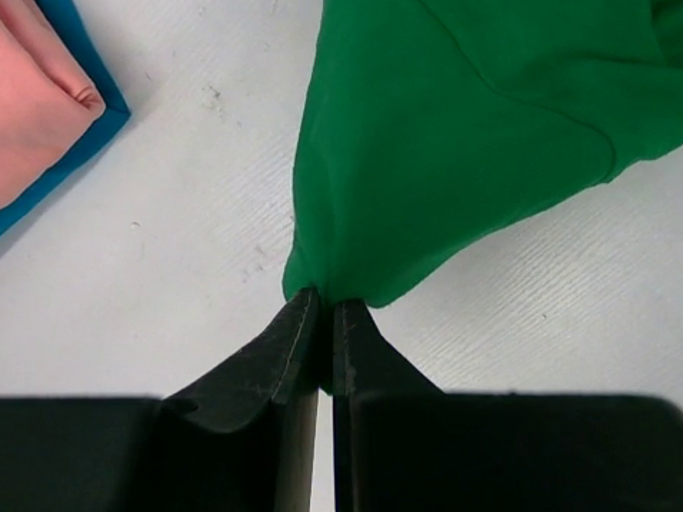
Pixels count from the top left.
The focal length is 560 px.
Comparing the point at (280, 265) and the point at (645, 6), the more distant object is the point at (280, 265).
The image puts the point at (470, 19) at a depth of 0.261 m.
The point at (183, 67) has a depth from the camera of 0.324 m.
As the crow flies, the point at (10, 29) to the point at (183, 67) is 0.089 m.
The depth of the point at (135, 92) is 0.333 m.
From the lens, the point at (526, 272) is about 0.312 m away.
